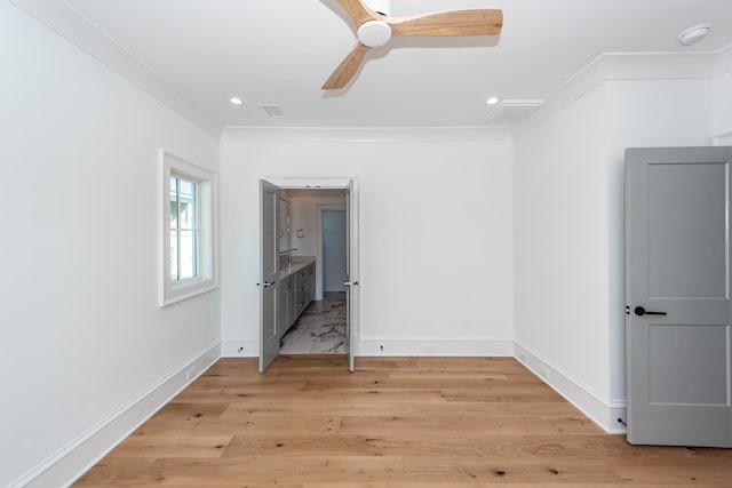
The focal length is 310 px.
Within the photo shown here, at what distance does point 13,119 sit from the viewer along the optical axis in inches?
59.2

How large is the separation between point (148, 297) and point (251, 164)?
1.89m

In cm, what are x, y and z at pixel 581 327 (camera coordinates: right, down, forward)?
(180, 70, 255)

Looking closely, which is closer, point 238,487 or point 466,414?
point 238,487

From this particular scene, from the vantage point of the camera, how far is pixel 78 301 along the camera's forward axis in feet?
6.03

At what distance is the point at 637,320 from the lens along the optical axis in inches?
82.7

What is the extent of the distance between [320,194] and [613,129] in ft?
17.7

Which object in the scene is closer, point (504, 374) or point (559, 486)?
point (559, 486)

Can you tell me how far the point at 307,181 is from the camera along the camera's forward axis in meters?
3.67

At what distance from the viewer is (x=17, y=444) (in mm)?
1508

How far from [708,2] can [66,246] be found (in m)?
3.87

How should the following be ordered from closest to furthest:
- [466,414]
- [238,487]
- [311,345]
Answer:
[238,487] < [466,414] < [311,345]

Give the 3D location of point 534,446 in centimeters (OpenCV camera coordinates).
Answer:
(116, 139, 210)

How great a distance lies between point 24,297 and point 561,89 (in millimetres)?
3961

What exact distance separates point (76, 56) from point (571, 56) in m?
3.25

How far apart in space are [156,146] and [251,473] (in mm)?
2533

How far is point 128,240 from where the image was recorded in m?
2.23

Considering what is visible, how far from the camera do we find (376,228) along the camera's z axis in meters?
3.69

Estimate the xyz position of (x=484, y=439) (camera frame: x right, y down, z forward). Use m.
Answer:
(0.84, 1.39, 2.17)

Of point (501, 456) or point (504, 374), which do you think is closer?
point (501, 456)

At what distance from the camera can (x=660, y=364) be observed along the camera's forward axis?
2090 mm

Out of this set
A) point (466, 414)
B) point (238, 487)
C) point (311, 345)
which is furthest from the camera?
point (311, 345)

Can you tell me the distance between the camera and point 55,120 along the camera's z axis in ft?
5.60
